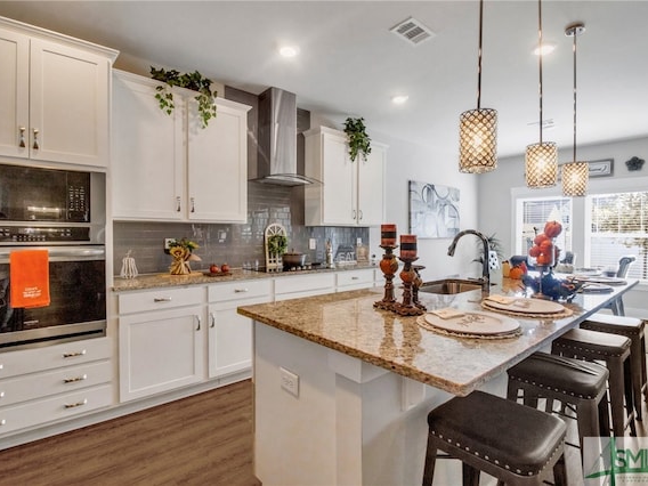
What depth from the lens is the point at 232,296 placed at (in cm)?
300

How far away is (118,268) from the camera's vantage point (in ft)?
9.86

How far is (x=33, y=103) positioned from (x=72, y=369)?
1.66 meters

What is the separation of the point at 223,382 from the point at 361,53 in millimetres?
2917

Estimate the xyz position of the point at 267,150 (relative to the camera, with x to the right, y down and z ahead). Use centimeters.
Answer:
(-55, -92, 355)

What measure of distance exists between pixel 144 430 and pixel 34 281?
1.15 meters

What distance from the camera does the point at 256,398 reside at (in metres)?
1.74

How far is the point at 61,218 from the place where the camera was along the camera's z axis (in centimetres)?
230

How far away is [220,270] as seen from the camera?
129 inches

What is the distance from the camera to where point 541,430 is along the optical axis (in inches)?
43.9

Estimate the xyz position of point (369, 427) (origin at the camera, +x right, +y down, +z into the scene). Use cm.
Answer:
(15, 61, 117)

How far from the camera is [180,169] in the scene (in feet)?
9.85

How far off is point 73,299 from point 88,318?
0.51 ft

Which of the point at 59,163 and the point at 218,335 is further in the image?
the point at 218,335

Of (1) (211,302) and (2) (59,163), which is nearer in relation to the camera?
(2) (59,163)

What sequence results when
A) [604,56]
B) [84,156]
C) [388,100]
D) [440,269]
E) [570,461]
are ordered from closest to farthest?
[570,461] < [84,156] < [604,56] < [388,100] < [440,269]

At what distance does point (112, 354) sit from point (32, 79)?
1784mm

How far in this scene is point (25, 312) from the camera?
2.19m

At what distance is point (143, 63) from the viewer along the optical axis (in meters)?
2.99

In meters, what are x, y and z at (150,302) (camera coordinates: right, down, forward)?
(-1.24, 0.43, 2.59)

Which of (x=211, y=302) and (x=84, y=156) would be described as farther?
(x=211, y=302)

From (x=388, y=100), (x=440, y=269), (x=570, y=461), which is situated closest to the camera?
(x=570, y=461)

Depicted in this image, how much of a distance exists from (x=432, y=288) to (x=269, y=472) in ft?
4.90
